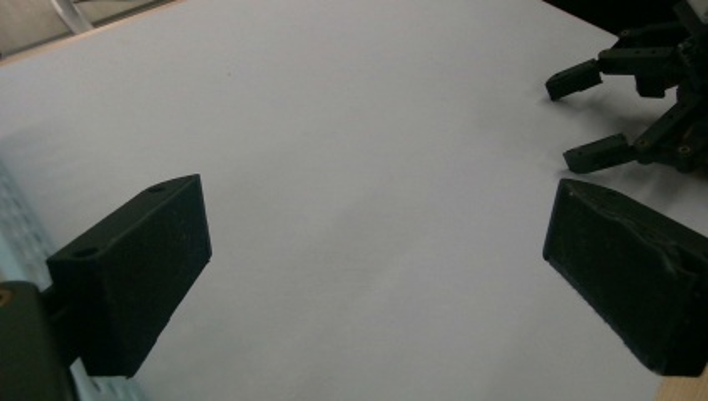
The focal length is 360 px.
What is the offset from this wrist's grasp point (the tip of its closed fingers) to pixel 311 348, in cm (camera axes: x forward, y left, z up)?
(9.0, 3.4, -8.0)

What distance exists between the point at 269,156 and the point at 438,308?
6.33 inches

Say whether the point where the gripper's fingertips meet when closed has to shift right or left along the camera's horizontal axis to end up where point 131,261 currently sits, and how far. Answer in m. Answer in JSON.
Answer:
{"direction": "left", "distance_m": 0.052}

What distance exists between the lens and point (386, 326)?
0.691ft

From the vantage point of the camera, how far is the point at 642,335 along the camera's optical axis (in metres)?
0.066

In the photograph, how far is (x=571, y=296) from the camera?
9.00 inches

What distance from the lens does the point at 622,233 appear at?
0.070 metres

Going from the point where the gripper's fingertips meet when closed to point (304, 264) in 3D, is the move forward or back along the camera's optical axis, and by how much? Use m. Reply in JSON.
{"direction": "forward", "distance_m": 0.116}

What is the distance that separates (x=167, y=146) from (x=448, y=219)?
21.4 centimetres

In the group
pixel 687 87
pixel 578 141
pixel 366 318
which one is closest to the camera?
pixel 366 318

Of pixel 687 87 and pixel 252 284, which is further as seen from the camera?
pixel 687 87

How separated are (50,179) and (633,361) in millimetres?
389

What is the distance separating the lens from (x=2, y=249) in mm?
146

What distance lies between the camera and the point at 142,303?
0.070 meters

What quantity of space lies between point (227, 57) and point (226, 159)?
12.3cm

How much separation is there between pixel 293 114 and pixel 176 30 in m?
0.164

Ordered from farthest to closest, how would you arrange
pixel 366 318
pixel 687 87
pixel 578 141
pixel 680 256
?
pixel 578 141 → pixel 687 87 → pixel 366 318 → pixel 680 256

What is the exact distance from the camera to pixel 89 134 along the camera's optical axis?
27.2 centimetres

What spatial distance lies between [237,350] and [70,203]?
15.4 centimetres

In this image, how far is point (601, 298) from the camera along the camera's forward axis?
7.5 centimetres

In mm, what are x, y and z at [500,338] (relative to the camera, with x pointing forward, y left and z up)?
(212, -86, -81)

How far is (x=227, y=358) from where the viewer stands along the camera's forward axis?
0.641ft

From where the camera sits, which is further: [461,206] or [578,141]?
[578,141]

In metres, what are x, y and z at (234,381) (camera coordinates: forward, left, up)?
(0.189, 0.063, -0.095)

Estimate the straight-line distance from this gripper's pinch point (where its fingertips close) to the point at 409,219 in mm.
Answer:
143

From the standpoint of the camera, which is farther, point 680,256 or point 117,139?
point 117,139

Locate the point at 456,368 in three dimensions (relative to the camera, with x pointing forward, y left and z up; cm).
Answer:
(20.1, -5.7, -9.3)
